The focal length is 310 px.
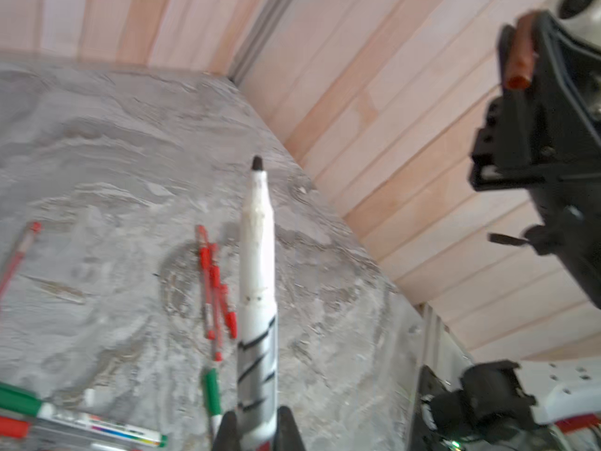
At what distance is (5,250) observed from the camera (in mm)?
241

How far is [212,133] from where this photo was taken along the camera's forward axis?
583mm

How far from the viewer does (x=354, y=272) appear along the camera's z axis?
2.152 ft

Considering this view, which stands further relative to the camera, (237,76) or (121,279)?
(237,76)

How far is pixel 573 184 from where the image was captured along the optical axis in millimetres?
236

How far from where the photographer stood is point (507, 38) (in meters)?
0.206

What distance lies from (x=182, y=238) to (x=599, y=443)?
4.536 ft

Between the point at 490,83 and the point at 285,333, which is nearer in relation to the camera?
the point at 285,333

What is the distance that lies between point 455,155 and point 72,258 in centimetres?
72.3

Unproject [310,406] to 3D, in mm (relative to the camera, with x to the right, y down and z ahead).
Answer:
(11, 212, 384)

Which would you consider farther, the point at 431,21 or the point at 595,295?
the point at 431,21

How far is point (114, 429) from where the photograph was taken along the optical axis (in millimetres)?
225

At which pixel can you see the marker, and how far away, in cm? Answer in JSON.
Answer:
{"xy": [255, 296], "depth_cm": 7.5}

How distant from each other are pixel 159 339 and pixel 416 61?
697mm

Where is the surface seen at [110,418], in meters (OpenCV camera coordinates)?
(-0.157, 0.149, 0.230)

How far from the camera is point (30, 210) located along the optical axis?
274mm

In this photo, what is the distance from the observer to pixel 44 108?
0.352 m

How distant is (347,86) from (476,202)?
369 mm
